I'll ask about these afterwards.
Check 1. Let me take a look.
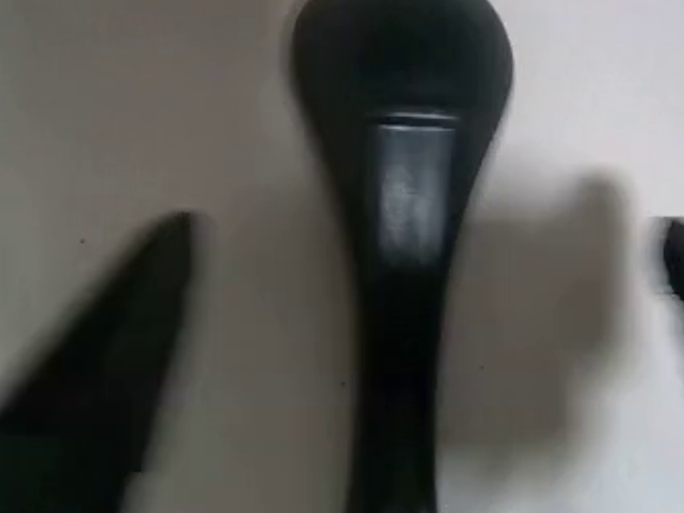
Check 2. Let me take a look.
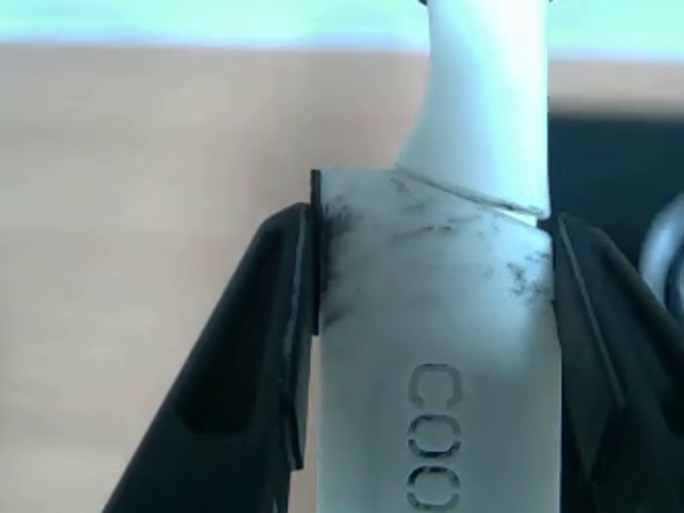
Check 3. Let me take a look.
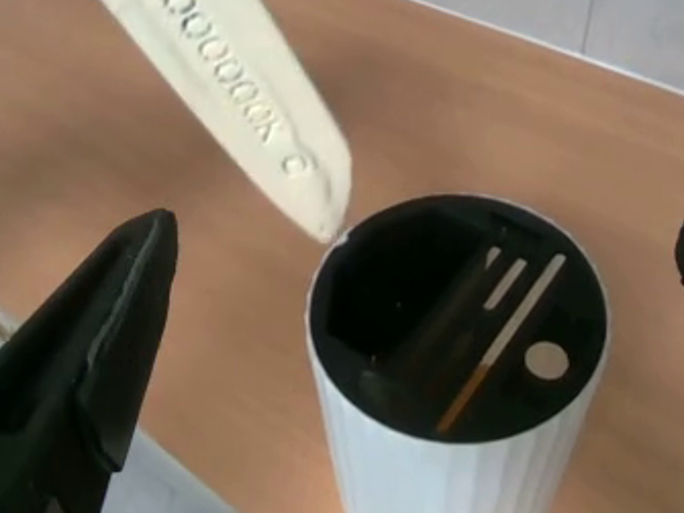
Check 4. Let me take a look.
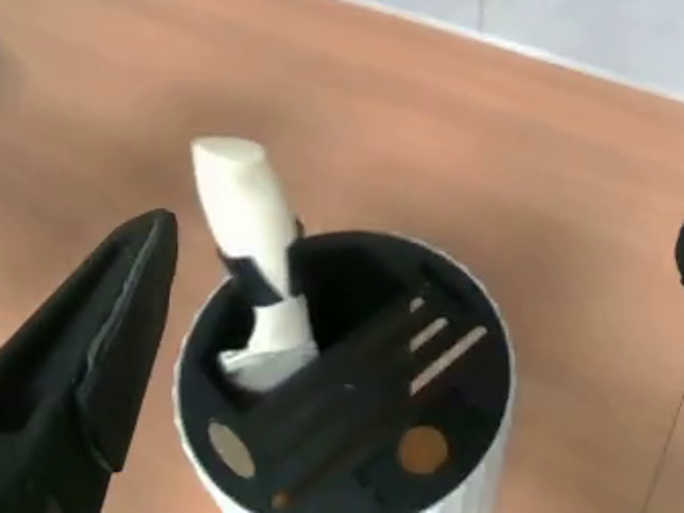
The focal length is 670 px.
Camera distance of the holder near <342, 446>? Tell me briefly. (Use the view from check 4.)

10.4 inches from the camera.

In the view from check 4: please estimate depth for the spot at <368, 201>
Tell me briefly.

23.5 inches, roughly.

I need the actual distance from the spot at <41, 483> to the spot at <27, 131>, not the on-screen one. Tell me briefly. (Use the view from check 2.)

About 10.7 inches.

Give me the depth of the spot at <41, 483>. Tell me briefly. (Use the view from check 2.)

Roughly 16.5 inches.

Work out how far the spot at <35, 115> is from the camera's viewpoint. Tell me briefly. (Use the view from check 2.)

The camera is 21.5 inches from the spot at <35, 115>.

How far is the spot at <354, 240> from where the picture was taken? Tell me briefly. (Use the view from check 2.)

Depth: 5.7 inches.

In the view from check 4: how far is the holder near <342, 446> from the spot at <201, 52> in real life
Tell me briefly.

I'd say 24.3 inches.

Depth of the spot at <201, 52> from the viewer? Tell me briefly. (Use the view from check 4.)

That's 30.5 inches.

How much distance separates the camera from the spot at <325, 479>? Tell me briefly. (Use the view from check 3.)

Estimated at 18.2 inches.

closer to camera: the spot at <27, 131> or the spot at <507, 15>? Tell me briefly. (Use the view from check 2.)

The spot at <507, 15> is in front.

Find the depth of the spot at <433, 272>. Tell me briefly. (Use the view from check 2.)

I'd estimate 5.4 inches.

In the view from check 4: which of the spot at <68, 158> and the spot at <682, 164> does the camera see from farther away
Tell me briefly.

The spot at <68, 158>, by depth.

